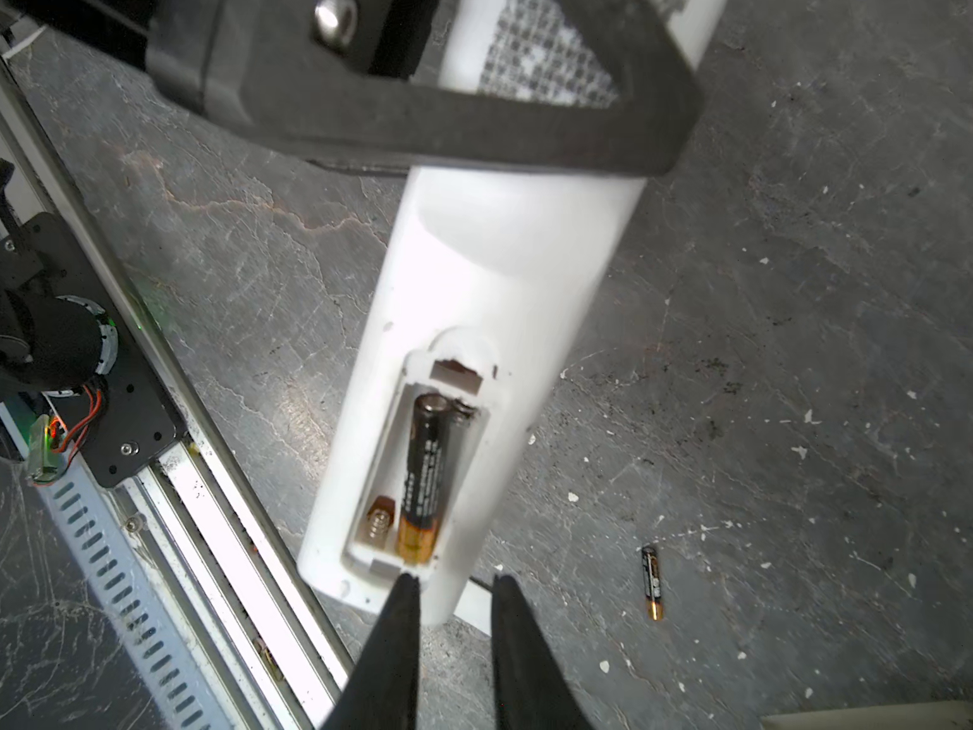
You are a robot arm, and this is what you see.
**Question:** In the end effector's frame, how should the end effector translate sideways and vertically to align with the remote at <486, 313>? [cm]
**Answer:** Shift 0.8 cm to the right and 5.2 cm up.

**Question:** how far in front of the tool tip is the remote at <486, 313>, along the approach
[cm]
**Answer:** 2.6 cm along the approach axis.

